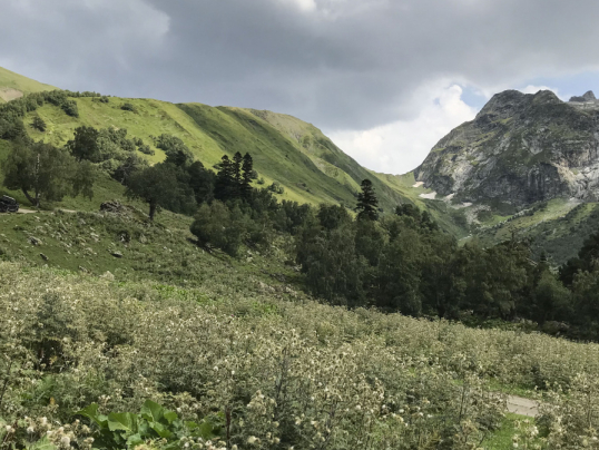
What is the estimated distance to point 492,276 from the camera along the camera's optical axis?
59.6m

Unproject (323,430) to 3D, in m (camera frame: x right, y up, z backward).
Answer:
(0.43, -3.38, -7.19)

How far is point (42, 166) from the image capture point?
55550 millimetres

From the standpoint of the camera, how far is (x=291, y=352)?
30.0 feet

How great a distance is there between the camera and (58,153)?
2313 inches

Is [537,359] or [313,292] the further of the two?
[313,292]

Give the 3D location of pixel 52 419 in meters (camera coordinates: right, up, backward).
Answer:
(-4.22, -3.34, -7.90)

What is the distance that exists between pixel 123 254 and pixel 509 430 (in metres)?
42.2

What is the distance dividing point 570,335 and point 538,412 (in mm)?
47174

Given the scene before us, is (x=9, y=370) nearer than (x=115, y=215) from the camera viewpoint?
Yes

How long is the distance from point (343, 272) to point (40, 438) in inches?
2187

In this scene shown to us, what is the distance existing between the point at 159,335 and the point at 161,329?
60 cm

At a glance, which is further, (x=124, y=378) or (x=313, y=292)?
(x=313, y=292)

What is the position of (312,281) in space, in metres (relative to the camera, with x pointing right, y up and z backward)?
(2.06, -7.98, -61.38)

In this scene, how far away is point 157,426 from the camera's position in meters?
8.01

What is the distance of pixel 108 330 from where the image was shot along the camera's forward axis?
13.8 metres

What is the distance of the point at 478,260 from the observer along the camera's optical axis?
61.1 m

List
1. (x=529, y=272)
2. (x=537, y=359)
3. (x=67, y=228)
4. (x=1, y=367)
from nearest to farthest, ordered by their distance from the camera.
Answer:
(x=1, y=367) < (x=537, y=359) < (x=67, y=228) < (x=529, y=272)

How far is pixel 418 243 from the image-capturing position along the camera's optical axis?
69745mm

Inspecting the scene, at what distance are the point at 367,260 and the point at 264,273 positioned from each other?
17239 millimetres

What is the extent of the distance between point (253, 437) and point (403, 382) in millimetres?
6505

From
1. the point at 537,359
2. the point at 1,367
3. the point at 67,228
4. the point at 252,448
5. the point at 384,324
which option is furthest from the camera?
the point at 67,228

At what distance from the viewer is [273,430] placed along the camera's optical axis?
7.22m
